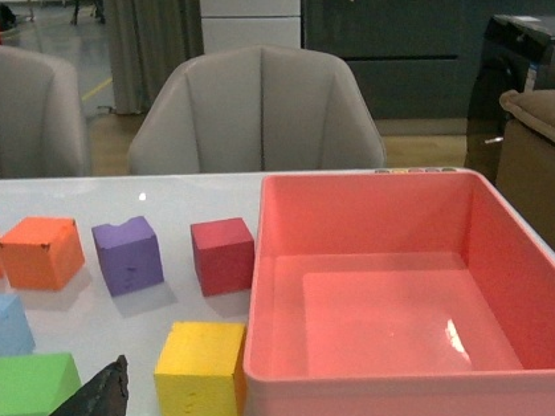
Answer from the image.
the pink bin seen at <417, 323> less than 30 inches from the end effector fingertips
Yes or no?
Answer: yes
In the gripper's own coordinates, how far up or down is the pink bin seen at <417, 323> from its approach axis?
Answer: down: 10.1 inches
